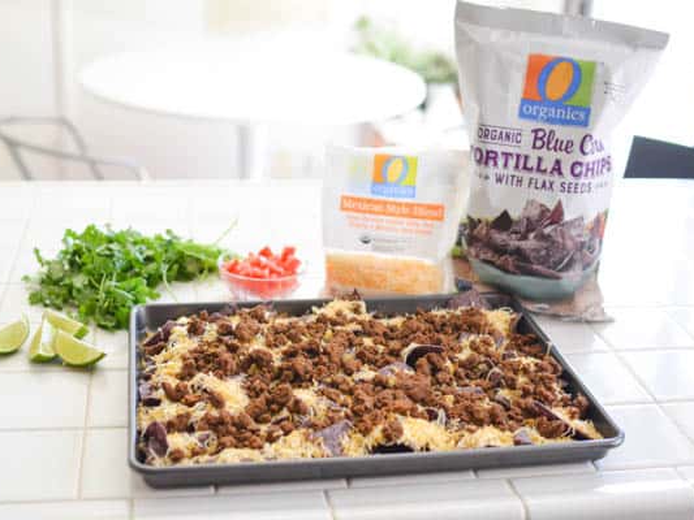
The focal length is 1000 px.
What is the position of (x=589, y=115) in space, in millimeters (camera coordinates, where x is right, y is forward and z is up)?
(335, 1375, 201)

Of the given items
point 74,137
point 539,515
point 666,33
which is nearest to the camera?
point 539,515

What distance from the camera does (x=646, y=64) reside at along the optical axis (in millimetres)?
1349

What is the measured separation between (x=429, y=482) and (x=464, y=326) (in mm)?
325

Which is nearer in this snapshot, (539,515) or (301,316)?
(539,515)

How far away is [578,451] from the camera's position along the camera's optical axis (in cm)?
105

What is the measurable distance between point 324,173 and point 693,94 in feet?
7.59

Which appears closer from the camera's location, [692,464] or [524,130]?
[692,464]

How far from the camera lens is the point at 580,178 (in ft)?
4.60

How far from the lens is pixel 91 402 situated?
3.85ft

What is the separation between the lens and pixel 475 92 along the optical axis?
4.66 feet

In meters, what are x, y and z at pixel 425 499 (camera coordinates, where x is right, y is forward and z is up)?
(0.08, 1.00, -0.24)

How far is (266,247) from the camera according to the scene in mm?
1540

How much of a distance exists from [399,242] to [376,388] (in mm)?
367

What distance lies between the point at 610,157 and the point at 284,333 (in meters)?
0.54

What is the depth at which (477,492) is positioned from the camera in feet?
3.32

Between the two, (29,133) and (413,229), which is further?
(29,133)

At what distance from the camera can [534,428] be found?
109 centimetres

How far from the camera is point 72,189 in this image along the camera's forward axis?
192cm

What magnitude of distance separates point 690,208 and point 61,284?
120 cm

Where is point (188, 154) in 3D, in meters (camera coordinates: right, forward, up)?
(-0.75, 4.70, 0.50)

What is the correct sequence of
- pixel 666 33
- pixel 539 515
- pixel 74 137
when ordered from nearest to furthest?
1. pixel 539 515
2. pixel 666 33
3. pixel 74 137

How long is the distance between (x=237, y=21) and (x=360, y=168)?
10.7 ft
